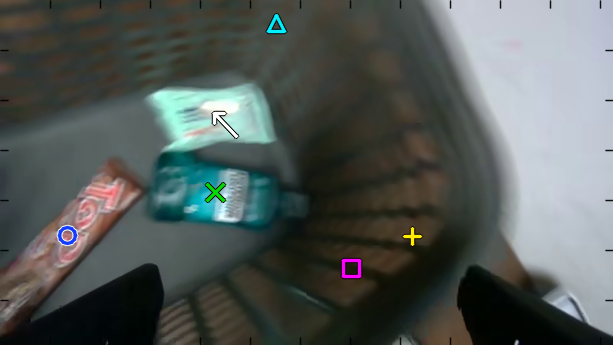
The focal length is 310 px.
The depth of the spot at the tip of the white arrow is 36.6 cm.
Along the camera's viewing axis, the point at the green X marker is 33.7 cm out.
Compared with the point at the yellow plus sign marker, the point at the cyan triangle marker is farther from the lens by 6.2 cm.
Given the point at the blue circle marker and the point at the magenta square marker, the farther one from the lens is the point at the blue circle marker.
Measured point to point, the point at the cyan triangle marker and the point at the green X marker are 18.3 cm apart.
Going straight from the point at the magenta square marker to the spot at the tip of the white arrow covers 24.1 cm.
